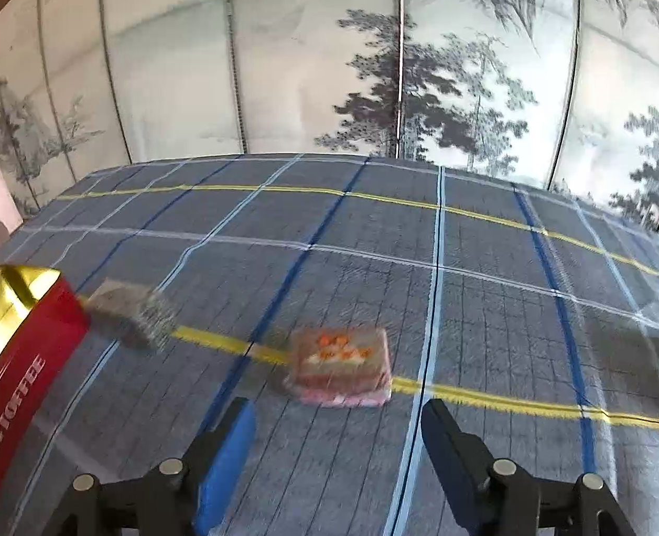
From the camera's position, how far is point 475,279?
22.9 centimetres

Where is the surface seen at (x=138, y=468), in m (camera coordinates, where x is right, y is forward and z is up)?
(-0.101, 0.121, -0.099)

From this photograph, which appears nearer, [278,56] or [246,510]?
[246,510]

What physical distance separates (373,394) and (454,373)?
2.11 inches

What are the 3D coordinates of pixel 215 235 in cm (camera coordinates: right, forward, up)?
(-10.8, 29.3, 3.3)

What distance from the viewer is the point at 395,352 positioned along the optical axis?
0.588ft

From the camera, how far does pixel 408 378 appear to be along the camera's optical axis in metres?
0.164

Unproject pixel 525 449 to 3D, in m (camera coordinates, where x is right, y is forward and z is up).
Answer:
(0.101, 0.122, -0.089)

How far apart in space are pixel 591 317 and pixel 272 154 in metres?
0.463

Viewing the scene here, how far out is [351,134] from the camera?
0.870 meters

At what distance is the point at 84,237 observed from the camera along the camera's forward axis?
0.329m

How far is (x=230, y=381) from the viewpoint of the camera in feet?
0.546

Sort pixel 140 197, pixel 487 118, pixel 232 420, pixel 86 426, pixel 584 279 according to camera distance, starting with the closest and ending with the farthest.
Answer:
pixel 232 420, pixel 86 426, pixel 584 279, pixel 140 197, pixel 487 118

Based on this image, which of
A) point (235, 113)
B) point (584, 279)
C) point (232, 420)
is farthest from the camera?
point (235, 113)

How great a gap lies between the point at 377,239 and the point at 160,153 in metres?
1.094

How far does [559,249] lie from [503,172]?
686 mm

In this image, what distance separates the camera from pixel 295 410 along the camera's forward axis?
0.498 feet

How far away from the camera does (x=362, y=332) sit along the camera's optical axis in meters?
0.164

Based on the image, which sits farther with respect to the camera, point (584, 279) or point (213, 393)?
point (584, 279)

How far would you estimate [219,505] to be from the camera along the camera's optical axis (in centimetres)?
6.3

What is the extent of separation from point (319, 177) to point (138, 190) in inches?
11.10

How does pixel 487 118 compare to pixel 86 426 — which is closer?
pixel 86 426

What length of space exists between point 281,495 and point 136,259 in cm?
25.3
